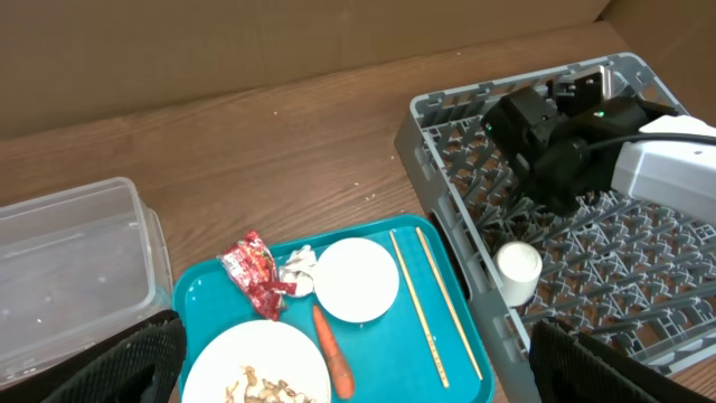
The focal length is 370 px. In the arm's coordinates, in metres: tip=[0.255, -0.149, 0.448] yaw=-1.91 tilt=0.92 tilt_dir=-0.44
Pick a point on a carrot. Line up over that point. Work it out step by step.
Carrot: pixel (341, 375)
Going straight down, the gripper lands at: (316, 370)
Error right in the image ≈ 0.034 m
Error up in the image ≈ -0.006 m
Image right, in the arm's axes = (cos(yaw), sin(yaw)) = (cos(-1.91), sin(-1.91)) = (-0.333, -0.943)
Image up, in the arm's axes = (-sin(yaw), cos(yaw)) = (0.943, -0.333)
Move = error right × image right + error up × image up = 0.034 × (-0.333, -0.943) + (-0.006) × (0.943, -0.333) = (-0.017, -0.030) m
New position = tip + move = (0.255, -0.149) + (-0.017, -0.030) = (0.238, -0.179) m
Distance to move = √((-0.017)² + (-0.030)²) = 0.034 m
Lined up to begin with (within 0.02 m)? 0.034 ≥ 0.02, so no
